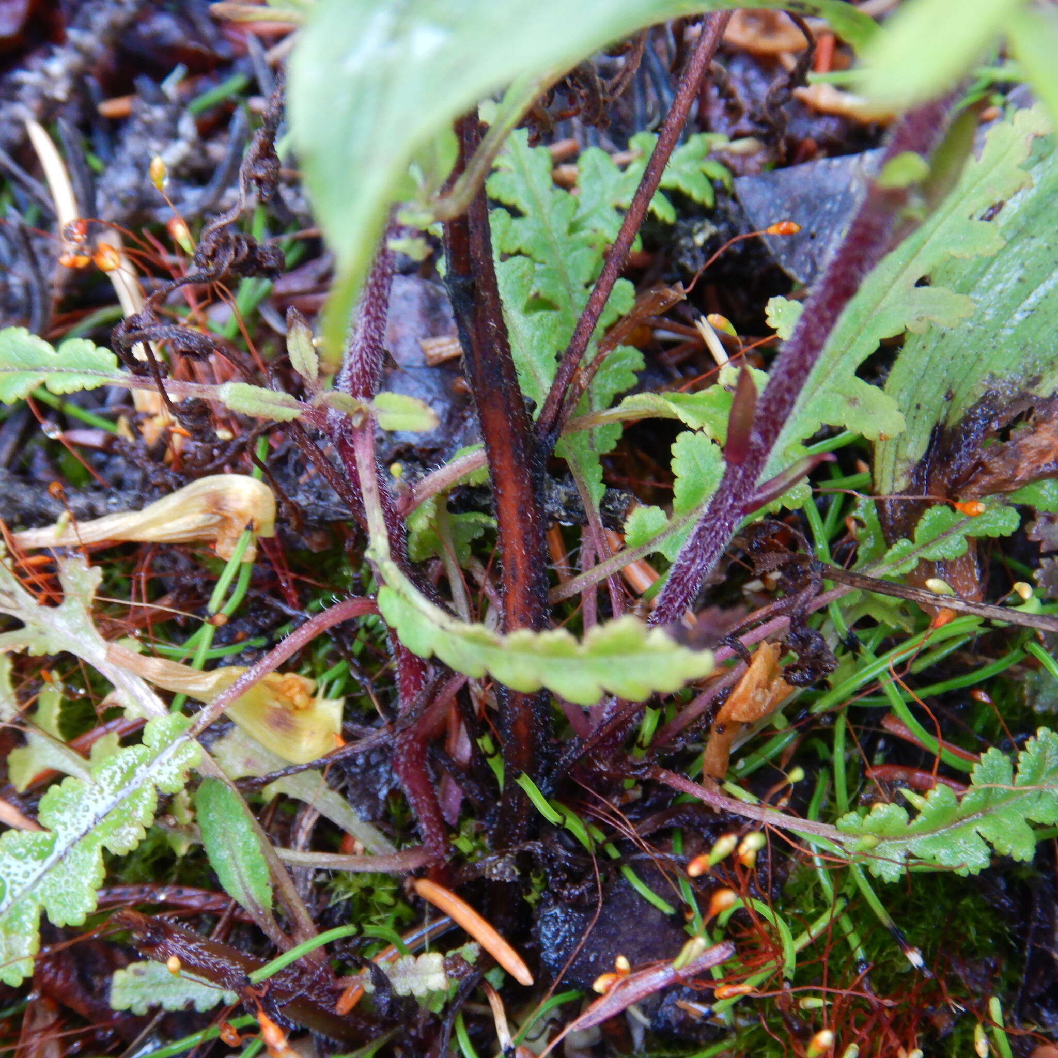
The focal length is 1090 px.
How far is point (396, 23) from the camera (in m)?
0.057
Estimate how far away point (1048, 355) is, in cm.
10.8
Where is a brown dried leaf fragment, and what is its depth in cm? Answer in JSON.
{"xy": [175, 518], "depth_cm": 11.6}
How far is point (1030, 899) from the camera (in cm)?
10.8
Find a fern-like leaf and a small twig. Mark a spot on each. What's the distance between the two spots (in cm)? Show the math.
Fern-like leaf: pixel (571, 268), depth ~ 11.4 cm
Small twig: pixel (625, 237), depth ~ 9.7 cm
Difference across the image ~ 0.4 cm
Depth difference = 11.4 - 9.7 = 1.7 cm
Distance = sqrt(difference across the image**2 + depth difference**2) = sqrt(0.4**2 + 1.7**2) = 1.7 cm
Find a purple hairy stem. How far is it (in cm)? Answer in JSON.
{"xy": [502, 471], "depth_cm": 9.1}
